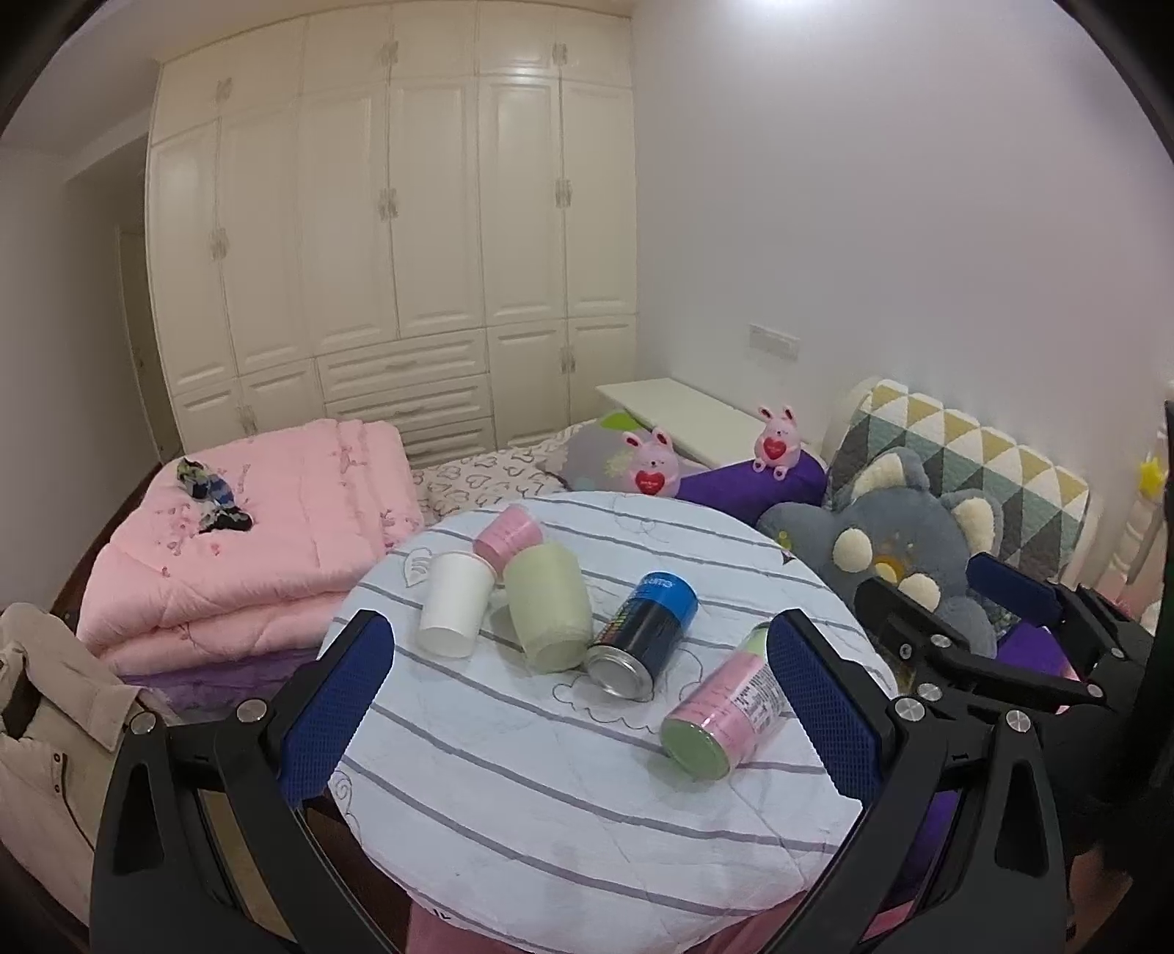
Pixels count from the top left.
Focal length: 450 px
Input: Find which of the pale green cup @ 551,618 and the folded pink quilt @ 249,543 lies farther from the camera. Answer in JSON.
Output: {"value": "folded pink quilt"}
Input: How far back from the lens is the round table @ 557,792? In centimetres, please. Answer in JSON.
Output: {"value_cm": 27.8}
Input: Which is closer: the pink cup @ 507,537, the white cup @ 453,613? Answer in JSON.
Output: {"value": "white cup"}
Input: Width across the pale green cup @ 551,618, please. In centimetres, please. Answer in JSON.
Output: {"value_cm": 7.5}
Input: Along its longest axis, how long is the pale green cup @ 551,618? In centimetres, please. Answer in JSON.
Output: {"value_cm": 12.2}
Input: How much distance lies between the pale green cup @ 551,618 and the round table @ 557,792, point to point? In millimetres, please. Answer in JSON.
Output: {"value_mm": 148}
